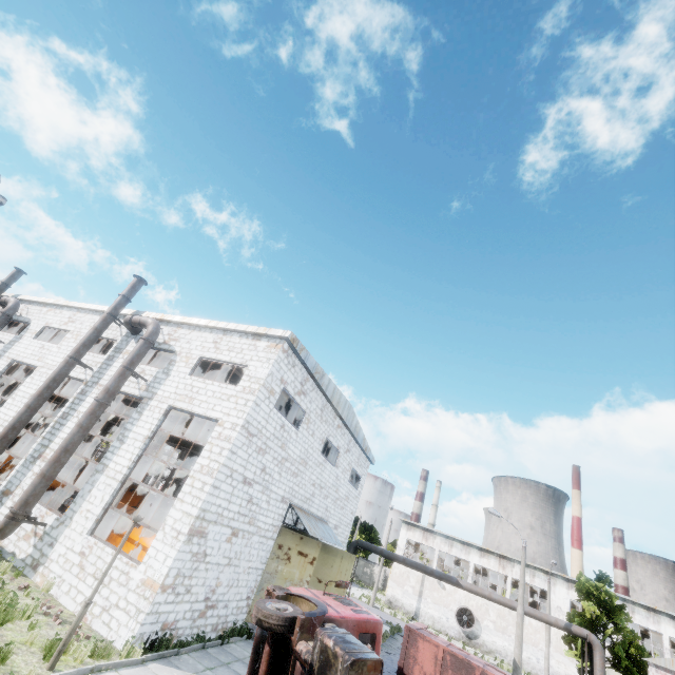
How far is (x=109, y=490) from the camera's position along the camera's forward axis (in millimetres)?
12891

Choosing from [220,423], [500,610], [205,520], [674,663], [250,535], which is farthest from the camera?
[500,610]

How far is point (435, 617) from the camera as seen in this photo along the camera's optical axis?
39.0m

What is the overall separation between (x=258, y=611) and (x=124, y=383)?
1222 centimetres

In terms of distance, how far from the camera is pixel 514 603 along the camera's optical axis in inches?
930

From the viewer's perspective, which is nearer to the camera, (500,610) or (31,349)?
(31,349)

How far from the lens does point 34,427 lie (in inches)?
2955

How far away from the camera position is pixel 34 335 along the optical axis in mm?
21047

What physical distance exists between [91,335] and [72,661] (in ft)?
44.1

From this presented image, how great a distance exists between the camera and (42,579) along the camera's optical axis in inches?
455

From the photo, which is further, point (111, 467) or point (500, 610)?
point (500, 610)

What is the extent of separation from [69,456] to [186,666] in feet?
28.0

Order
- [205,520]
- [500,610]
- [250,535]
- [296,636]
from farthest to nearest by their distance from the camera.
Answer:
[500,610] → [250,535] → [205,520] → [296,636]

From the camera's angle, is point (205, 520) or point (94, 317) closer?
point (205, 520)

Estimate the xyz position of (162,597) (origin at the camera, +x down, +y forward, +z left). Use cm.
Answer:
(811, 1052, 544)

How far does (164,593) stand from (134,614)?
2.78ft

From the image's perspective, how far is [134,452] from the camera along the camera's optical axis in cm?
1360

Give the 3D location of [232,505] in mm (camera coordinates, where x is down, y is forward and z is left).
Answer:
(6503, 13047, 4057)

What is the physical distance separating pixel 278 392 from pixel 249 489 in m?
4.10

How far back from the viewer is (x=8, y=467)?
19.3 meters

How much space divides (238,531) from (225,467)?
3249mm

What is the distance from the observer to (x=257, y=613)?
841 centimetres

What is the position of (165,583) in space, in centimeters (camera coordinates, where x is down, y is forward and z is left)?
(769, 1054, 538)
